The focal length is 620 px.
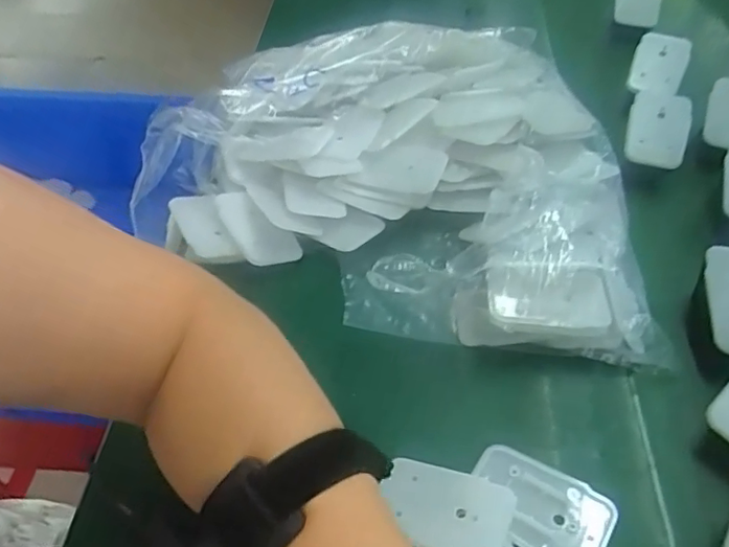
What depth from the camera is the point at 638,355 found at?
1.167ft

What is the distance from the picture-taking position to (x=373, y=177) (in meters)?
0.435

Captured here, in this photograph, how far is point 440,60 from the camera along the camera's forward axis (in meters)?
0.488

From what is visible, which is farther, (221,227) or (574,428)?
(221,227)

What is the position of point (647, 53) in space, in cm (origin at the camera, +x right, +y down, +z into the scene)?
(24.1, -18.7, 52.6)

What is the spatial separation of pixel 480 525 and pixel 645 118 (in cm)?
32.9

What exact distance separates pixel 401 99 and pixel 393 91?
0.011 m

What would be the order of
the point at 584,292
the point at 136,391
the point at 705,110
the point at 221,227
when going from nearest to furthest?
the point at 136,391, the point at 584,292, the point at 221,227, the point at 705,110

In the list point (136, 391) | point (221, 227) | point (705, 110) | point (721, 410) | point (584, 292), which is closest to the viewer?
point (136, 391)

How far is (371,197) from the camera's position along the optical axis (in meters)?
0.434

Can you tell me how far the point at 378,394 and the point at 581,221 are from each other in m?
0.173

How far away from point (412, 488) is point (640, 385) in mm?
162

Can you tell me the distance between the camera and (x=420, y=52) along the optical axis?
48.5 centimetres

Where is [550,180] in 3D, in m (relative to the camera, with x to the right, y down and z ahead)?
(0.124, -0.062, 0.413)

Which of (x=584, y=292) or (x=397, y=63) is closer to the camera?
(x=584, y=292)

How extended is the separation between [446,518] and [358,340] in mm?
129

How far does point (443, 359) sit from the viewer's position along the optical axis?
37.9 cm

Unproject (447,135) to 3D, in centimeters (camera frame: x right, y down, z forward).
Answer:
(5.9, -9.9, 44.3)

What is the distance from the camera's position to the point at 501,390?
364 millimetres

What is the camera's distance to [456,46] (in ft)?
1.609

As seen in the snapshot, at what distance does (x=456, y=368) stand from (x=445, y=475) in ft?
0.251

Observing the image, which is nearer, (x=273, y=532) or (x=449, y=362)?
(x=273, y=532)

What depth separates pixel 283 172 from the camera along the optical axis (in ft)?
1.472
